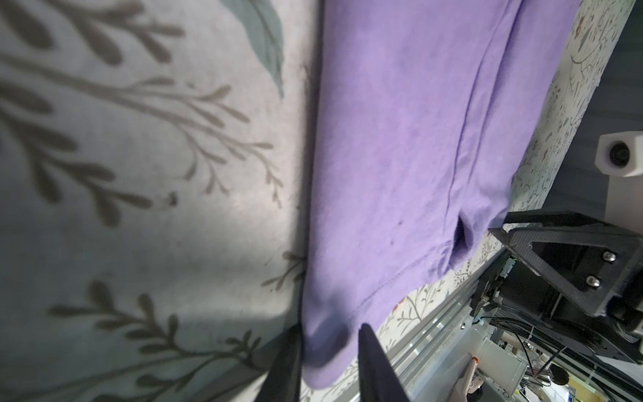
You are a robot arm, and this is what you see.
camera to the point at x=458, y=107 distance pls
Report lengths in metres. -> ~0.094 metres.
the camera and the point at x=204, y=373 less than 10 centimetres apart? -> Yes.
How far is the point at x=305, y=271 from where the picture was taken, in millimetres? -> ~88 millimetres.
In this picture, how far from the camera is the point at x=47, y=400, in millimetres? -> ~50 millimetres.
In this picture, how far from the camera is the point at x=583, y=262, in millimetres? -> ~190 millimetres.
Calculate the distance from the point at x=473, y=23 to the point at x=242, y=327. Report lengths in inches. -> ~4.7 inches.
